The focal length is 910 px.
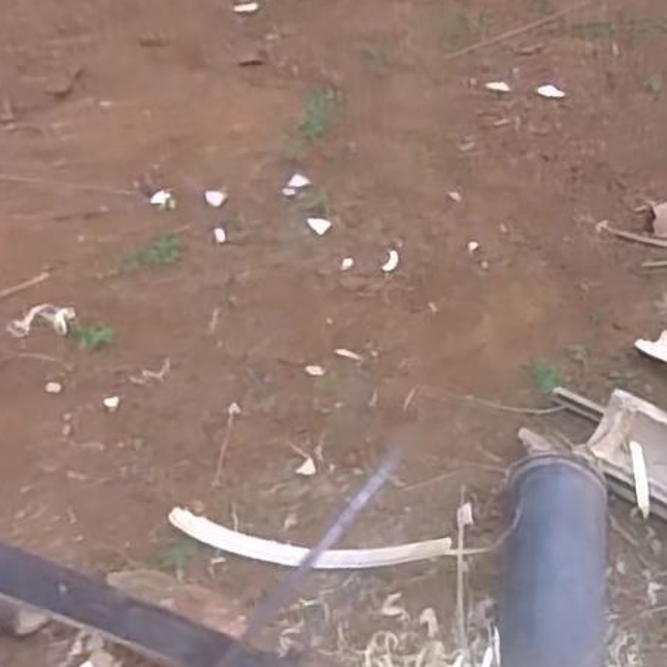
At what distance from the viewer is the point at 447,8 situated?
1.587 m

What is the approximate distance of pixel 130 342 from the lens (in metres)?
1.073

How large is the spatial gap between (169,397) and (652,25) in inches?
40.57

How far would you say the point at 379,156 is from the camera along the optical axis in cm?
131.2

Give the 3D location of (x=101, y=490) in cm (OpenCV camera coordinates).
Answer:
(-22.2, 15.7, 91.4)

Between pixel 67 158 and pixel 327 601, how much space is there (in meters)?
0.827

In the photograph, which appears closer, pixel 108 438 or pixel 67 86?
pixel 108 438

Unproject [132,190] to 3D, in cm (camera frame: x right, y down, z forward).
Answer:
(-25.8, -18.0, 130.6)

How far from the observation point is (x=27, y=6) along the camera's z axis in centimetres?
172.0

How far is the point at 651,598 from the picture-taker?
75.9 centimetres

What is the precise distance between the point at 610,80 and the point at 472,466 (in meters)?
0.795

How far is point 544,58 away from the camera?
1.471 metres

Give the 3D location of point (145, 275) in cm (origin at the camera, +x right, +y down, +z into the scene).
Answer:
(-21.8, -6.1, 115.9)

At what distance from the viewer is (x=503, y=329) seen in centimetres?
103.6

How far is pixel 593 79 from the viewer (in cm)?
141.5

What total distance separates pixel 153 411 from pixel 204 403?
2.13 inches

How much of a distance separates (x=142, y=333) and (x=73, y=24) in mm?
774

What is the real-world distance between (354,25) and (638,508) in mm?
1016

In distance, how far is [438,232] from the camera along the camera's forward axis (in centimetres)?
117.4
